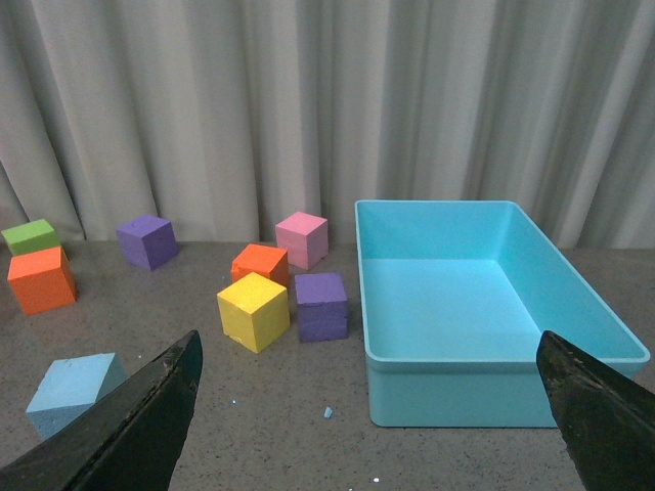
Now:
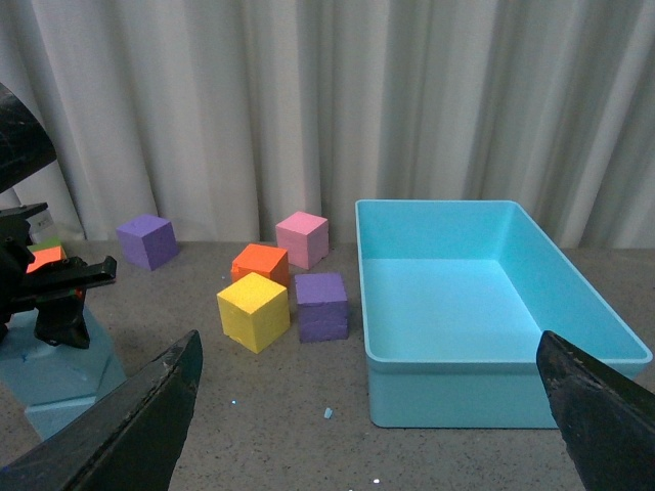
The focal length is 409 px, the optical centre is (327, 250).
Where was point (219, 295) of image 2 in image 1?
[219, 295]
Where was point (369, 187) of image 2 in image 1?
[369, 188]
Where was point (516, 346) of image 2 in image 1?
[515, 345]
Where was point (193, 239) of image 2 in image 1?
[193, 240]
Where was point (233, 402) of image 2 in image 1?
[234, 402]
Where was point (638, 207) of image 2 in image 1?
[636, 207]
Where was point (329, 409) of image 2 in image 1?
[328, 409]
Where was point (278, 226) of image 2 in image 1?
[278, 226]
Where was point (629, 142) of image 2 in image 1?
[628, 143]
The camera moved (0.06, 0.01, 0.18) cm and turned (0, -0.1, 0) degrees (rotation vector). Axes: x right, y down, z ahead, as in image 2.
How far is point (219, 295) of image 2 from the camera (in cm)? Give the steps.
In image 1: (219, 295)
Lens distortion: small
With the camera's turn undone = (219, 295) rotated by (0, 0.1, 0) degrees = (220, 295)
Disparity in x = 220 − 219 = 1 px, too small to triangulate
Depth by eye ≈ 46.5 cm
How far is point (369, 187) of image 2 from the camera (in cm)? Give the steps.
In image 1: (369, 188)
Lens distortion: small
With the camera's turn undone = (369, 188) rotated by (0, 0.1, 0) degrees = (370, 188)
Disparity in x = 370 − 369 = 1 px, too small to triangulate
Depth by eye ≈ 68.1 cm
